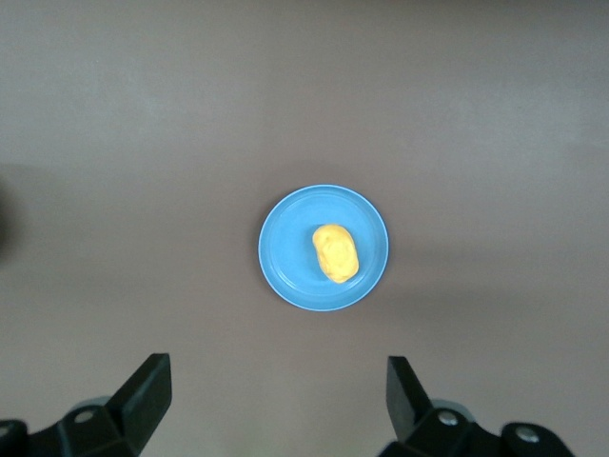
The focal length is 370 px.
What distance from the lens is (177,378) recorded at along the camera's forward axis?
0.617 meters

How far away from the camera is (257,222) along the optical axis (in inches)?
22.56

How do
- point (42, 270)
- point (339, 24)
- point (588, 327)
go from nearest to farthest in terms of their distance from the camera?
point (339, 24) → point (42, 270) → point (588, 327)

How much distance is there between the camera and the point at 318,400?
2.076 feet

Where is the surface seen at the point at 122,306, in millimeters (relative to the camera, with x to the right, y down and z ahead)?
(-298, 123, 590)

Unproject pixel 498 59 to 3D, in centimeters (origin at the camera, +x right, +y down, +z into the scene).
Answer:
(28.4, -25.3, 54.1)

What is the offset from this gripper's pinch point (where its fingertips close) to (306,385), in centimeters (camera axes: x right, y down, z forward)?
(1.1, 20.5, 46.3)

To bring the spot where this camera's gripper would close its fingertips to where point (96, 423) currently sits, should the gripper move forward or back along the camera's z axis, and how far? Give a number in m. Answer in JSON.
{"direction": "back", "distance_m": 0.060}

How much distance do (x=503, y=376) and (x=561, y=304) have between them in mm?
158

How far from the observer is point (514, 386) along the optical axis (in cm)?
63.9

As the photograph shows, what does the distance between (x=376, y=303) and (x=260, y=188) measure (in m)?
0.263

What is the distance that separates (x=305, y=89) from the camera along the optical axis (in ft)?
1.770

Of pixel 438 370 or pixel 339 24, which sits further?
pixel 438 370

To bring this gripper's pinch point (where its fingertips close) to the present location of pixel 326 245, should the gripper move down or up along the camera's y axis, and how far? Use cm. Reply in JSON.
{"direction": "up", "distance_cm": 3.8}

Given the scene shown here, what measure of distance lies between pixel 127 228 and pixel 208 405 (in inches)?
12.85

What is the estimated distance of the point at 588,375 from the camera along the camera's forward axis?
0.640 m

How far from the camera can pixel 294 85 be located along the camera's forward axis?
538 millimetres

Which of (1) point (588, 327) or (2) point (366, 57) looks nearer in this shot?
(2) point (366, 57)

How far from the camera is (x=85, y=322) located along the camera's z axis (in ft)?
1.946

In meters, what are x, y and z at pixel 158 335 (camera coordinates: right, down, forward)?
(-0.244, 0.173, 0.602)

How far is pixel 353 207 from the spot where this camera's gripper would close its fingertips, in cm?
42.1

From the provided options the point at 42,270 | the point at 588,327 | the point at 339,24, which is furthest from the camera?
the point at 588,327

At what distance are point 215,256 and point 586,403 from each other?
0.698 meters

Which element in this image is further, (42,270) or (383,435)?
(383,435)

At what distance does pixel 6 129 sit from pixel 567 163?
853mm

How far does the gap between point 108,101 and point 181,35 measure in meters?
0.142

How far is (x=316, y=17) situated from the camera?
52.2 cm
